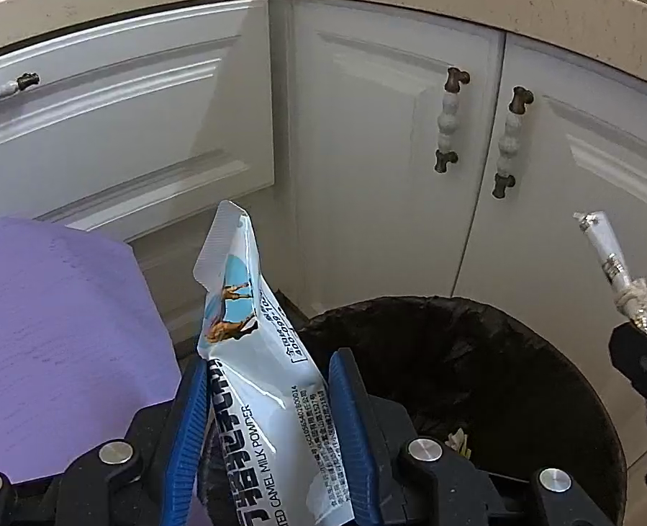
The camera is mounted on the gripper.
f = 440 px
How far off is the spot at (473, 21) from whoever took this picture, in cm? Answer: 36.2
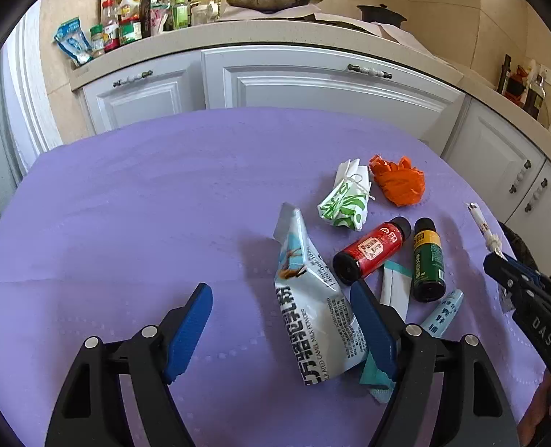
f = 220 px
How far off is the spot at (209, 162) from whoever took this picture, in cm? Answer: 22.2
